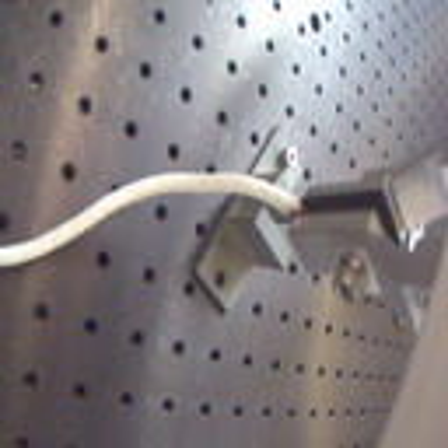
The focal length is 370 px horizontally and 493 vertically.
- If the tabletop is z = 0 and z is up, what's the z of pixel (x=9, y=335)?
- Roughly 0.0 cm
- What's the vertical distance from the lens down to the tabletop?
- Roughly 16.8 cm
